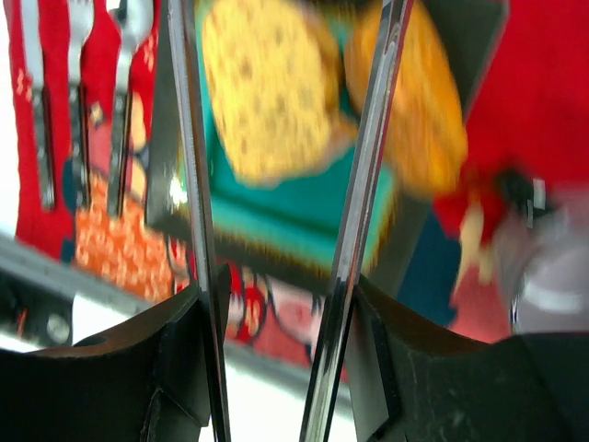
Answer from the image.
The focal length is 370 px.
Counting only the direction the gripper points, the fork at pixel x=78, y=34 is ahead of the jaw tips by 21.4 cm.
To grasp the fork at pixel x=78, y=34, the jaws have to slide left.
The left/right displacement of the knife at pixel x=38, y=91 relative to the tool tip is 21.7 cm to the left.
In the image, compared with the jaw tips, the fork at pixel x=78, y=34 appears higher.
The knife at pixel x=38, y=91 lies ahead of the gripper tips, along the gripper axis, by 20.8 cm.
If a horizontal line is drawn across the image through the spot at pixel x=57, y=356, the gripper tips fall above it.
